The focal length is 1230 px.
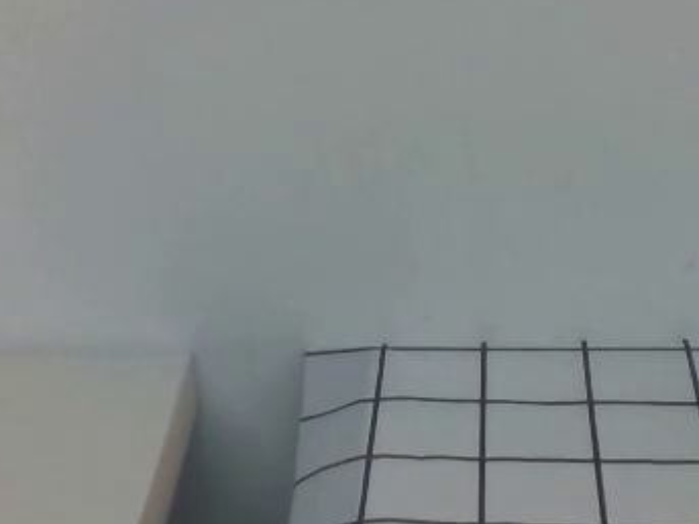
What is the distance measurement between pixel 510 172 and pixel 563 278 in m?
0.07

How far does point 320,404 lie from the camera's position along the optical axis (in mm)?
650

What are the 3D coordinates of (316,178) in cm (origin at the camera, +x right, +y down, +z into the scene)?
(-1.7, -4.3, 62.5)

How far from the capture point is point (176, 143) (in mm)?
619

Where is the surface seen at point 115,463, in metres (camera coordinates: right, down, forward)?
(-0.113, 0.098, 0.608)

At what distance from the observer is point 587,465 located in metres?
0.58

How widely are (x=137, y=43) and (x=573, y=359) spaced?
282 mm

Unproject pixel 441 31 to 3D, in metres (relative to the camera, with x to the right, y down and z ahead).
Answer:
(0.044, -0.110, 0.581)

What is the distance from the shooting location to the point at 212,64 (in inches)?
23.45

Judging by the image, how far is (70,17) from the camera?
58.8 cm

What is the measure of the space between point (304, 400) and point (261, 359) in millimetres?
43

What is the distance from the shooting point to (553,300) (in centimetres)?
65.8

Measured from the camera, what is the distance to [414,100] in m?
0.60

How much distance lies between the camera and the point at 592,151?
2.004ft

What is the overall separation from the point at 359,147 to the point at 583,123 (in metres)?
0.11

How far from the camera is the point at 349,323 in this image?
672mm

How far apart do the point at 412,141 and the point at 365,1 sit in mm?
76

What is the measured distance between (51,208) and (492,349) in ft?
0.81
